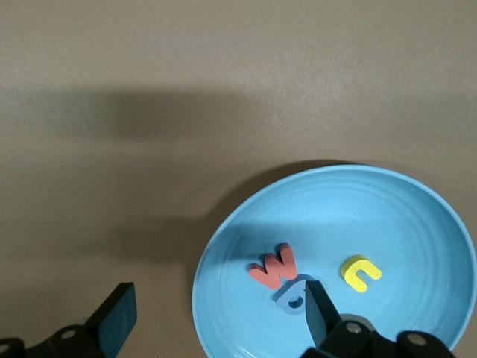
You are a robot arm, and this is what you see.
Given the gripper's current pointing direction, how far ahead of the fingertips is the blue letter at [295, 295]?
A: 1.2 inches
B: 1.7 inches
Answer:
B
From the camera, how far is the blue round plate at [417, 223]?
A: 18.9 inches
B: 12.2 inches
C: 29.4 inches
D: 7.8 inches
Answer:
D
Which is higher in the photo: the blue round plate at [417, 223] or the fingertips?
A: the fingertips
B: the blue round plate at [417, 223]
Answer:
B
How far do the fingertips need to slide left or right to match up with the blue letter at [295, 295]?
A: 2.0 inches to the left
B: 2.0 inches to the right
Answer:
B
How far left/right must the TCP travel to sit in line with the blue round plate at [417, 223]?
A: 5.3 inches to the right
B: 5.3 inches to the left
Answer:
A
